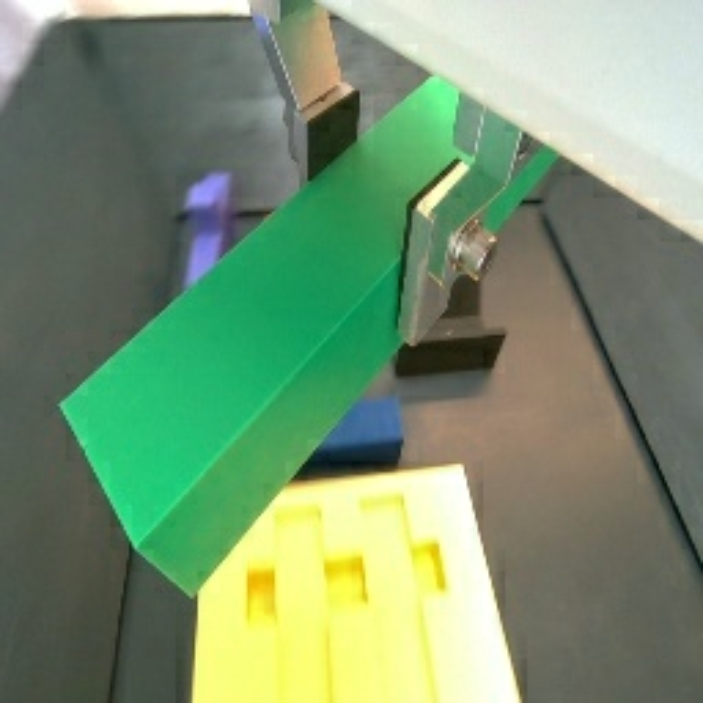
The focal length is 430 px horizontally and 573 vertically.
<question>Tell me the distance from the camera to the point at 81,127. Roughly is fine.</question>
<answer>52cm.</answer>
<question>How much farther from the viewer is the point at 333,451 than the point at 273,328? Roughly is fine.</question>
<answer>30cm.</answer>
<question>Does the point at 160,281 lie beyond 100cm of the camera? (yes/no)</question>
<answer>No.</answer>
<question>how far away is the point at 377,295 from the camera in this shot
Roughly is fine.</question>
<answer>14cm.</answer>
